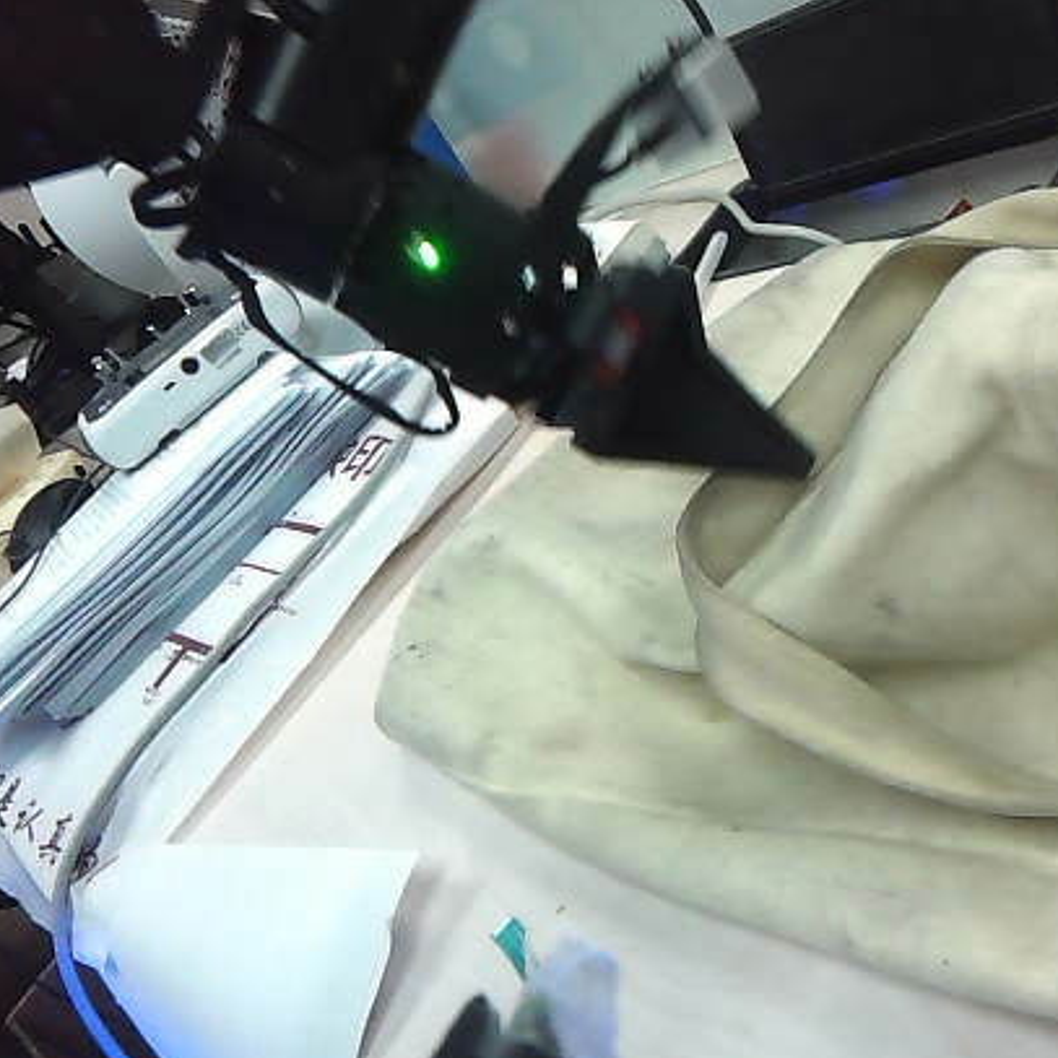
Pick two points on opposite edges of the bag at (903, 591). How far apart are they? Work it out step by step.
Physical span: about 18.6 cm
Edges: (903, 243), (903, 976)
Apparent span = 976 - 243 = 733 px
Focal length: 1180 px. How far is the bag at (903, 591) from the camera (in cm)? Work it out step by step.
Distance = focal length * physical span / apparent span = 1180 * 18.6 / 733 = 29.9 cm
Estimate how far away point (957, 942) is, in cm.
29.4
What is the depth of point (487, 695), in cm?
46.9
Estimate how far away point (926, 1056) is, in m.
0.28
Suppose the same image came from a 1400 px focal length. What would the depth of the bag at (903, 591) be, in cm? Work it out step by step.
Distance = focal length * physical span / apparent span = 1400 * 18.6 / 733 = 35.5 cm
